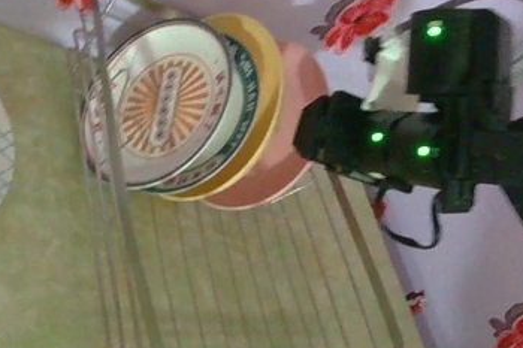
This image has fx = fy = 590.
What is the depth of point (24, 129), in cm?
56.6
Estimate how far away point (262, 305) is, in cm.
66.5
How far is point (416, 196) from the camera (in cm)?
98.6
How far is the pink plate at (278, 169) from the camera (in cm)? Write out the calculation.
Real size ~ 17.2 cm
Opposite edges: (245, 208), (314, 61)
Apparent size = sqrt((314 - 245)**2 + (208 - 61)**2) = 162 px
Depth = focal length * real size / apparent size = 590 * 17.2 / 162 = 62.6 cm
